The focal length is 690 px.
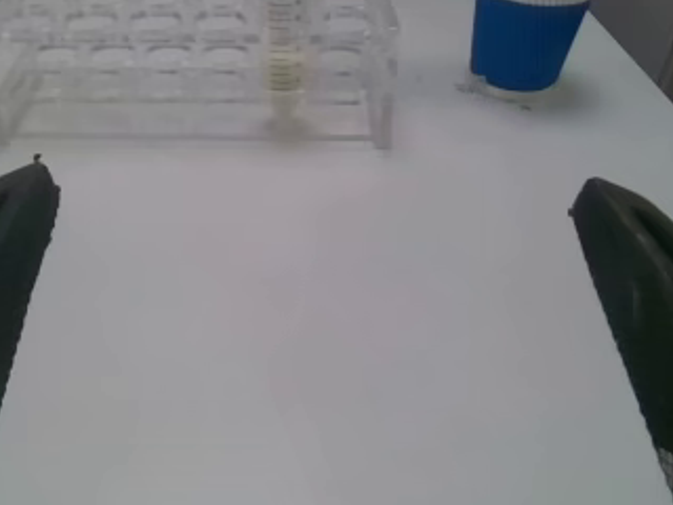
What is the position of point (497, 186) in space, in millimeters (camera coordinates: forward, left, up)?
(395, -89, 37)

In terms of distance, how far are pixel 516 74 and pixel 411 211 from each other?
148mm

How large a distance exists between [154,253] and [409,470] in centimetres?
15.9

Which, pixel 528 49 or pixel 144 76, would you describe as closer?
pixel 144 76

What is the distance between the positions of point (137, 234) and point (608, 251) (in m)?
0.27

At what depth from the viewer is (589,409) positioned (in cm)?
28.8

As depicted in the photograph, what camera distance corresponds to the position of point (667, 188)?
405mm

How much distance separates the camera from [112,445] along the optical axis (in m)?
0.26

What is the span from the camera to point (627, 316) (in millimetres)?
110

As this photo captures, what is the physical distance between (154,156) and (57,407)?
0.17 m

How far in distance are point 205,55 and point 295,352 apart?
0.19m

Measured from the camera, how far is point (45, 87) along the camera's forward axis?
0.40 m

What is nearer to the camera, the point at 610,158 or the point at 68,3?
the point at 68,3

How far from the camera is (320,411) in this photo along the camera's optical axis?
0.28 meters

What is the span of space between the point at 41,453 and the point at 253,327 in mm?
102

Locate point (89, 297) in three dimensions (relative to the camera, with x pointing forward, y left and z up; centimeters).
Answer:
(30.8, 11.5, -2.1)

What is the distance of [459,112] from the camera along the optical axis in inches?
17.86

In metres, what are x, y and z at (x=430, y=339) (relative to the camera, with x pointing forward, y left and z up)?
(0.308, -0.040, -0.038)

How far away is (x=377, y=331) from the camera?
0.31 meters

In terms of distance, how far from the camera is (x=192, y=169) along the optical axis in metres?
0.39

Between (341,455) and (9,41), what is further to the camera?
(9,41)

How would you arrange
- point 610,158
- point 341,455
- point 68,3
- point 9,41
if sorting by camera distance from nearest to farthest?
1. point 341,455
2. point 9,41
3. point 68,3
4. point 610,158

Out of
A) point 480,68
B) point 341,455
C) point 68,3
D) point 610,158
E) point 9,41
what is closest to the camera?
point 341,455
